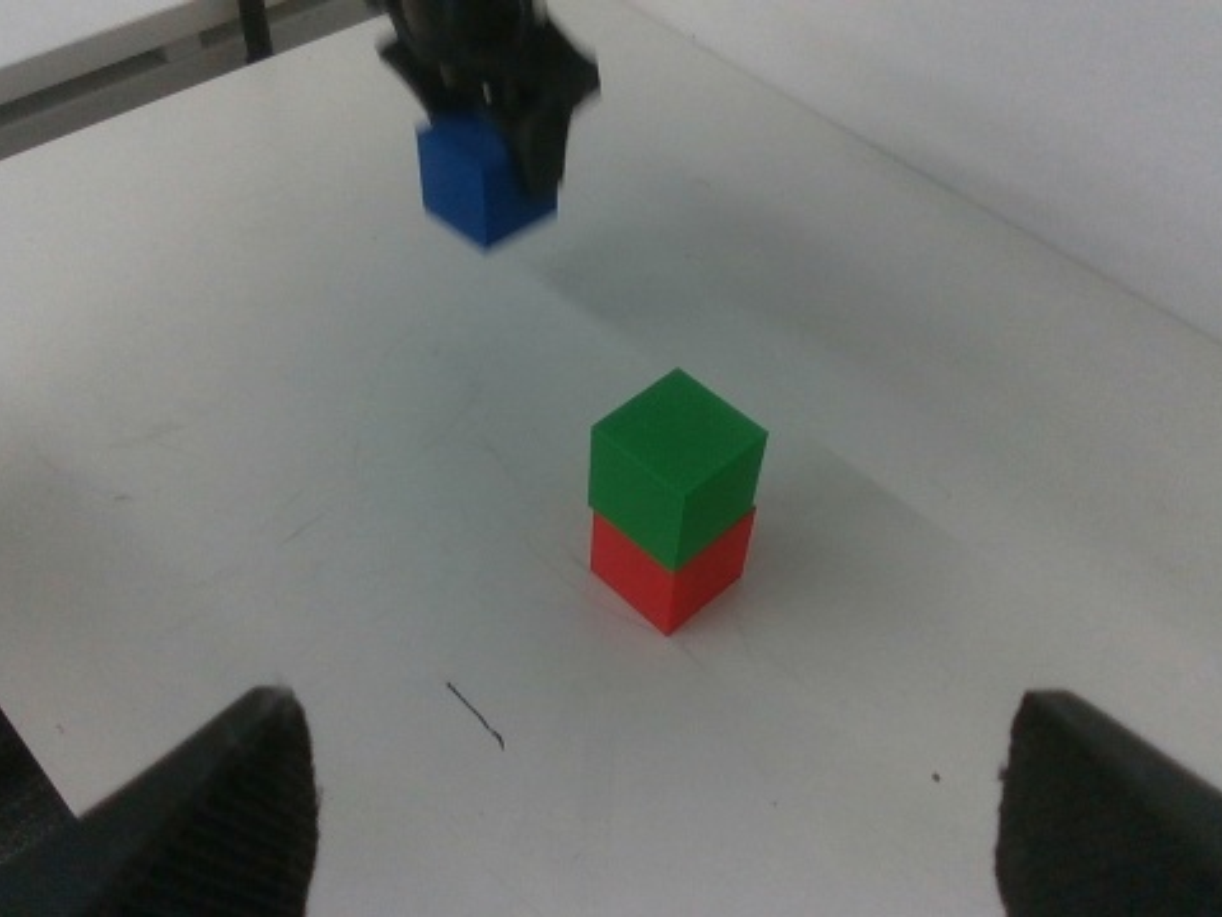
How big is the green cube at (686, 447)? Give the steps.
True span ≈ 6.8 cm
Endpoints: (622, 529), (722, 404)
Span in the image = √((722 − 622)² + (529 − 404)²) = 160 px
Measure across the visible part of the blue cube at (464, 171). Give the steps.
True span ≈ 6.6 cm
Endpoints: (426, 129), (516, 230)
Span in the image = √((516 − 426)² + (230 − 129)²) = 135 px
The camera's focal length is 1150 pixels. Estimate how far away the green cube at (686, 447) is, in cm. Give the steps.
Depth = focal length × true span ÷ span in the image = 1150 × 6.8 ÷ 160 = 48.9 cm
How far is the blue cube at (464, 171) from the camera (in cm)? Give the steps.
Depth = focal length × true span ÷ span in the image = 1150 × 6.6 ÷ 135 = 56.2 cm
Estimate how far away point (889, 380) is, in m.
0.634
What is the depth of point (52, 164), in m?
0.722
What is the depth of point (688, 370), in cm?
62.9
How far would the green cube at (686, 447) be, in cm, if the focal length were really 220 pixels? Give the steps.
Depth = focal length × true span ÷ span in the image = 220 × 6.8 ÷ 160 = 9.3 cm
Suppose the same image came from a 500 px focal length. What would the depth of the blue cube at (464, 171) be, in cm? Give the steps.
Depth = focal length × true span ÷ span in the image = 500 × 6.6 ÷ 135 = 24.4 cm
